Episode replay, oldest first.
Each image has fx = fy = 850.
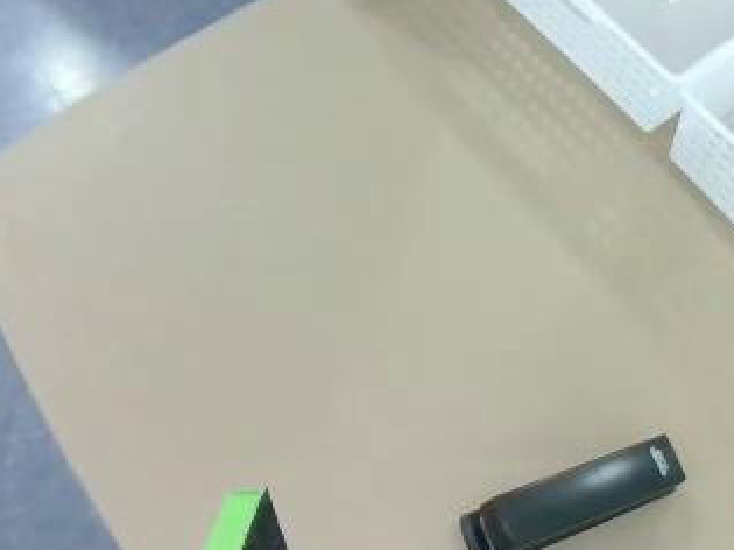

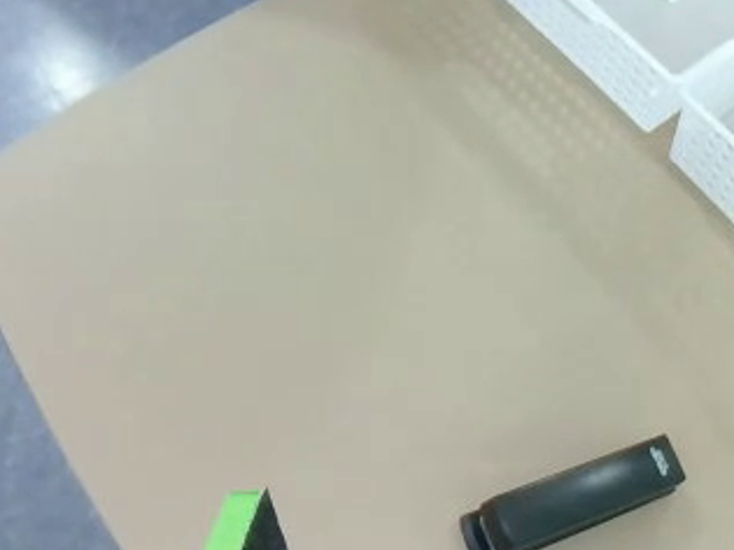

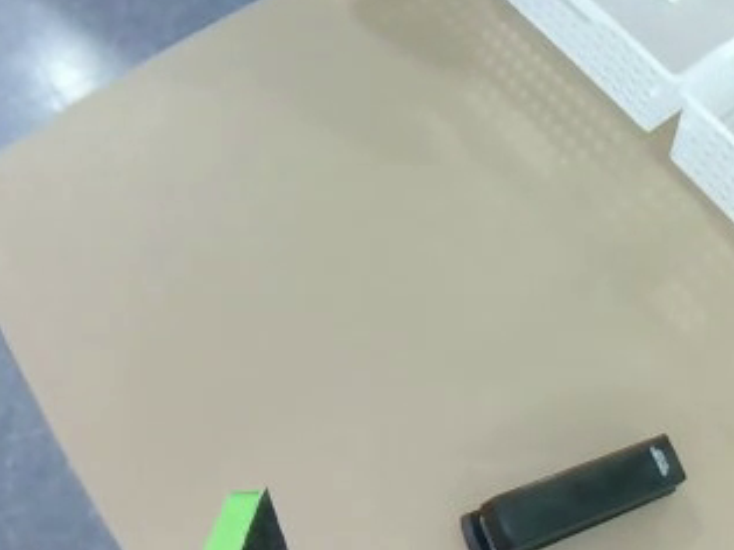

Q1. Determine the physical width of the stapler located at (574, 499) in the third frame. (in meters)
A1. 0.032 m.

